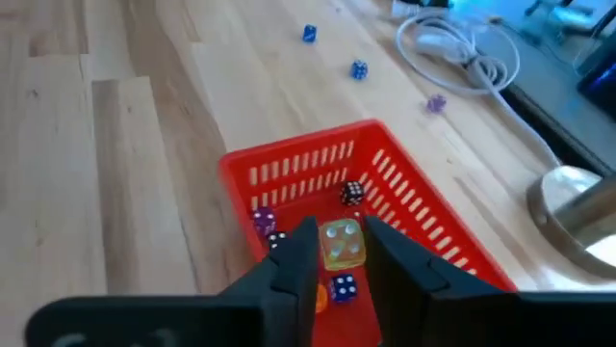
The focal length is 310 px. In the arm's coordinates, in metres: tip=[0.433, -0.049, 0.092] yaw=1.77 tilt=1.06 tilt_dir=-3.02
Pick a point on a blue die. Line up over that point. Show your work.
Blue die: pixel (343, 285)
Going straight down, the gripper lands at: (308, 309)
Error right in the image ≈ 0.019 m
Error up in the image ≈ 0.010 m
Image right, in the arm's axes = (cos(yaw), sin(yaw)) = (cos(1.77), sin(1.77)) = (-0.198, 0.980)
Image up, in the arm's axes = (-sin(yaw), cos(yaw)) = (-0.980, -0.198)
Move = error right × image right + error up × image up = 0.019 × (-0.198, 0.980) + 0.010 × (-0.980, -0.198) = (-0.014, 0.017) m
Goal = tip + move = (0.433, -0.049) + (-0.014, 0.017) = (0.419, -0.032) m
Length of the move = √((-0.014)² + 0.017²) = 0.022 m
Lined up already (within 0.02 m)? 0.022 ≥ 0.02, so no
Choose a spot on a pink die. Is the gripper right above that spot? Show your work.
Pink die: pixel (264, 218)
Going straight down, the gripper lands at: (308, 309)
Error right in the image ≈ -0.031 m
Error up in the image ≈ 0.048 m
Image right, in the arm's axes = (cos(yaw), sin(yaw)) = (cos(1.77), sin(1.77)) = (-0.198, 0.980)
Image up, in the arm's axes = (-sin(yaw), cos(yaw)) = (-0.980, -0.198)
Move = error right × image right + error up × image up = -0.031 × (-0.198, 0.980) + 0.048 × (-0.980, -0.198) = (-0.041, -0.040) m
Goal = tip + move = (0.433, -0.049) + (-0.041, -0.040) = (0.392, -0.089) m
Length of the move = √((-0.041)² + (-0.040)²) = 0.057 m
Lined up (within 0.02 m)? 0.057 ≥ 0.02, so no
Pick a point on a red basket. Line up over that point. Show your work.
Red basket: pixel (285, 174)
Going straight down, the gripper lands at: (308, 309)
Error right in the image ≈ -0.020 m
Error up in the image ≈ 0.071 m
Image right, in the arm's axes = (cos(yaw), sin(yaw)) = (cos(1.77), sin(1.77)) = (-0.198, 0.980)
Image up, in the arm's axes = (-sin(yaw), cos(yaw)) = (-0.980, -0.198)
Move = error right × image right + error up × image up = -0.020 × (-0.198, 0.980) + 0.071 × (-0.980, -0.198) = (-0.066, -0.034) m
Goal = tip + move = (0.433, -0.049) + (-0.066, -0.034) = (0.367, -0.083) m
Length of the move = √((-0.066)² + (-0.034)²) = 0.074 m
Lined up already (within 0.02 m)? 0.074 ≥ 0.02, so no
